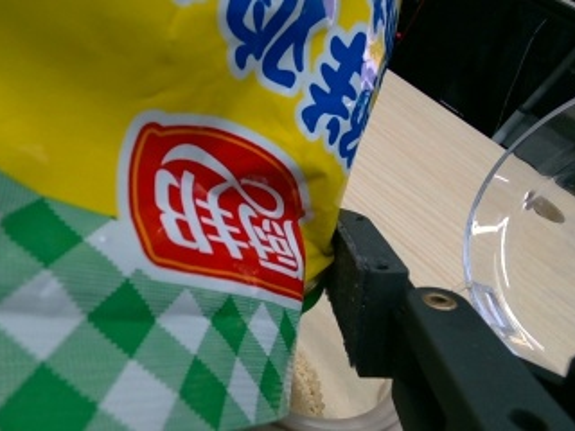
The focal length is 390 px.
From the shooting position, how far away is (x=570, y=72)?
1.407 m

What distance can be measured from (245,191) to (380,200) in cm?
27.6

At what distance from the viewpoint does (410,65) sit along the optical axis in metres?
1.907

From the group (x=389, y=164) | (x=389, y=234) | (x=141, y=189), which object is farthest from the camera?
(x=389, y=164)

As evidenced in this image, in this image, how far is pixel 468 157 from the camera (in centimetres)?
46.0

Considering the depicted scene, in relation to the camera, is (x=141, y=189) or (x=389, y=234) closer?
(x=141, y=189)

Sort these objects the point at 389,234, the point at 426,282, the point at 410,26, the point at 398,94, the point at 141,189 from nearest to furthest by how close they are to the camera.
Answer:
the point at 141,189, the point at 426,282, the point at 389,234, the point at 398,94, the point at 410,26

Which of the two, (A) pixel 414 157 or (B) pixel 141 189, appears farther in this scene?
(A) pixel 414 157

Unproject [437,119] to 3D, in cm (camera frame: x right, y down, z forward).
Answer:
(18.9, -12.2, 50.8)

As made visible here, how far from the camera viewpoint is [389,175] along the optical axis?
0.368 metres

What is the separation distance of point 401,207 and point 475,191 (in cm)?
11.6

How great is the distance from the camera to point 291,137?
74mm

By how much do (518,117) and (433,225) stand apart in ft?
4.751

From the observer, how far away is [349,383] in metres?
0.206

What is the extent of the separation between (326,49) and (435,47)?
200.9 cm

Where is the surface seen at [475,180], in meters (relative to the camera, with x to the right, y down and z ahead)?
(0.196, -0.037, 0.424)

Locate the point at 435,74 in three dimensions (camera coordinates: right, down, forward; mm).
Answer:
(672, -644, 1829)

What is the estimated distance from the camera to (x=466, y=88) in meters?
1.846

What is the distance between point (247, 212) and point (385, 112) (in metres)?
0.430

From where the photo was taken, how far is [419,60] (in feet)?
6.166

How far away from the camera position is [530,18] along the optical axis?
5.097 feet

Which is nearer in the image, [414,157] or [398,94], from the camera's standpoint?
[414,157]

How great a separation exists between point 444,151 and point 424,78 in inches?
62.60
